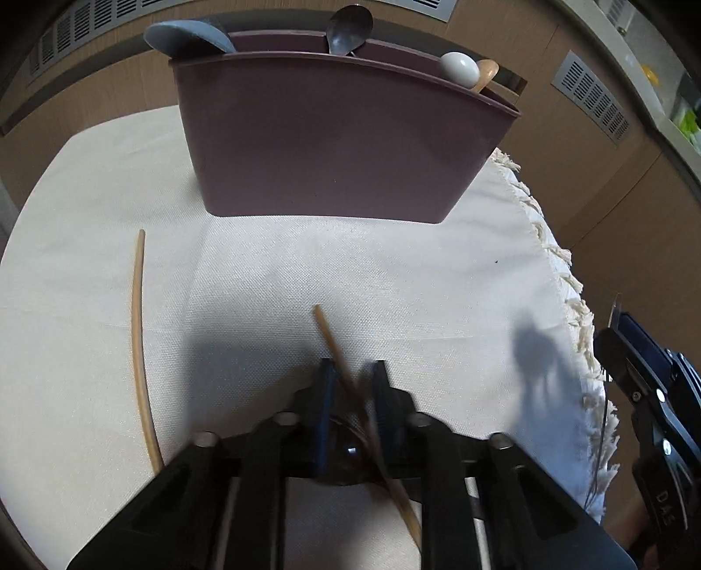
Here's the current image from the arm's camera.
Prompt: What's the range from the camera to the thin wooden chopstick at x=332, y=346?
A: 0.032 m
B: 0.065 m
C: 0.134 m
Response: C

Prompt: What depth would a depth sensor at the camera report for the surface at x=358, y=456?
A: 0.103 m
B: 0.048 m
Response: A

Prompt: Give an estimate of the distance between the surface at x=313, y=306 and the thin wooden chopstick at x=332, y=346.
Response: 0.023 m.

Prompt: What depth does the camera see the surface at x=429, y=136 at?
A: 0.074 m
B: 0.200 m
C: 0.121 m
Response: C

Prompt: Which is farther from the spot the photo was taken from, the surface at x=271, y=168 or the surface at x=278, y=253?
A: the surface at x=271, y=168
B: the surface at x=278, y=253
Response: B

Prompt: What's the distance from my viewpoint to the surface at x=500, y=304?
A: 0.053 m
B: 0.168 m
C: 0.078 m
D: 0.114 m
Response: B

